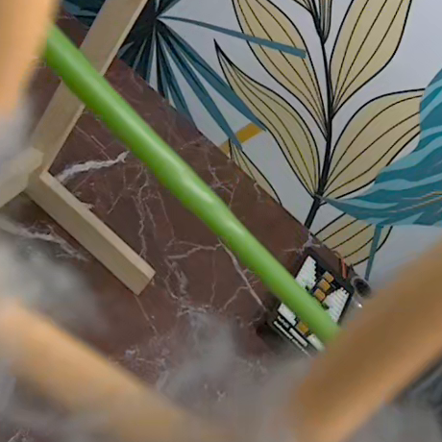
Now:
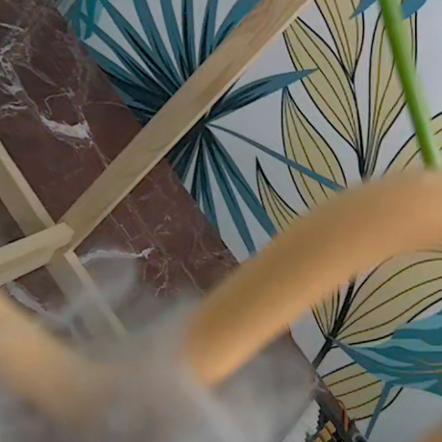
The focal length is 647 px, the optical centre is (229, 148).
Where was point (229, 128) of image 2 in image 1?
[180, 16]
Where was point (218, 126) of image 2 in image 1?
[170, 16]
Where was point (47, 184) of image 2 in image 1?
hidden
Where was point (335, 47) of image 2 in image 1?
out of view
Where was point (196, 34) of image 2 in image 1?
out of view
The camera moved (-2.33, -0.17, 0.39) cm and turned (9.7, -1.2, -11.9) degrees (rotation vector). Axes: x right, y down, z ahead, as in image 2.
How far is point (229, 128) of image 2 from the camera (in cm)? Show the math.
Match in image 1: (180, 16)
Lens distortion: small, but non-square pixels can throw off triangulation
Depth by eye ≈ 81.6 cm
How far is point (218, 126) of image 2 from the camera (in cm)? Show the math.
Match in image 1: (170, 16)
Lens distortion: small, but non-square pixels can throw off triangulation
Depth by eye ≈ 82.0 cm
